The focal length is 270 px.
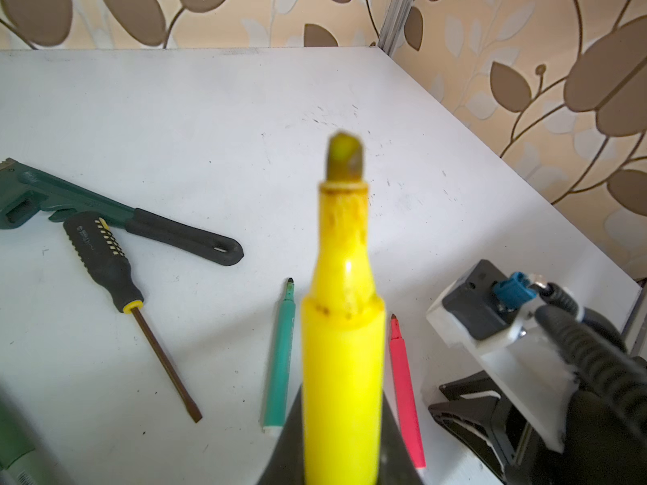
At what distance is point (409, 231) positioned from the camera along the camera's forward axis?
35.1cm

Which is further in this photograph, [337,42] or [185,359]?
[337,42]

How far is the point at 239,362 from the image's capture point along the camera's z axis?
9.05 inches

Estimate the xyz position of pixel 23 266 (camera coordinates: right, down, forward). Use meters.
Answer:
(-0.241, 0.018, 0.236)

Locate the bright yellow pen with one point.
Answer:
[344,336]

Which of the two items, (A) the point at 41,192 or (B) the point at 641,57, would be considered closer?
(A) the point at 41,192

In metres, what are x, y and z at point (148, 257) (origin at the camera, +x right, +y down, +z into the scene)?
(-0.160, 0.013, 0.261)

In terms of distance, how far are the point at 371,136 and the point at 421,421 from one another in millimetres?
380

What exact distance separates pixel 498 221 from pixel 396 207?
0.17m

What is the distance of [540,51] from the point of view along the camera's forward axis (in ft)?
1.52

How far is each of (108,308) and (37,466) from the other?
9.5cm

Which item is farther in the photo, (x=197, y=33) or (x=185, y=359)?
(x=197, y=33)

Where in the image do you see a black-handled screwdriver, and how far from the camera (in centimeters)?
(100, 256), 22.8 centimeters

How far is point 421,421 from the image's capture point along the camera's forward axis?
0.762 ft

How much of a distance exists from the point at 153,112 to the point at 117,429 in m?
0.34

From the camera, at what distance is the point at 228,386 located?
219 millimetres

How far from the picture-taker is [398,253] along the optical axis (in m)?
0.33

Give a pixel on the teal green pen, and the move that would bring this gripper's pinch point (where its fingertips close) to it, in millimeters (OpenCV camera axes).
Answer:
[278, 357], offset (-42, 38, 133)

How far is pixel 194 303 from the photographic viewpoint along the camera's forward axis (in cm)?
24.8

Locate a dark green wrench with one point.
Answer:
(37, 201)

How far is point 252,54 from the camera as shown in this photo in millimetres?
505
